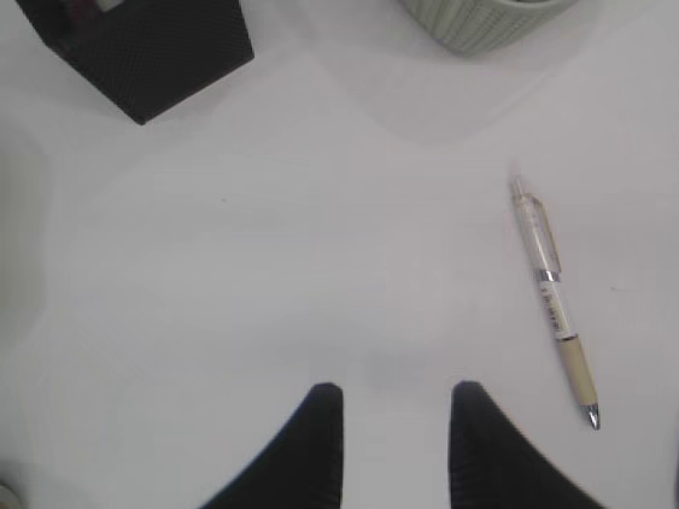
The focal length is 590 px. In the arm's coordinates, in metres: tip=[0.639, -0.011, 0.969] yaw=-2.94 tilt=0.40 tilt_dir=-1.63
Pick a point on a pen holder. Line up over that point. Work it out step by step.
Pen holder: pixel (148, 53)
Where the gripper would land: (352, 332)
Offset right in the image ≈ -0.088 m
Offset up in the image ≈ 0.121 m
Image right, in the arm's axes = (cos(yaw), sin(yaw)) = (cos(-2.94), sin(-2.94)) = (-0.980, -0.200)
Image up, in the arm's axes = (-sin(yaw), cos(yaw)) = (0.200, -0.980)
Move = offset right * image right + offset up * image up = -0.088 * (-0.980, -0.200) + 0.121 * (0.200, -0.980) = (0.110, -0.101) m
Target = tip + move = (0.639, -0.011) + (0.110, -0.101) = (0.749, -0.112) m
Length of the move = sqrt(0.110^2 + (-0.101)^2) = 0.149 m
Lined up to begin with (within 0.02 m)? 0.149 >= 0.02, so no
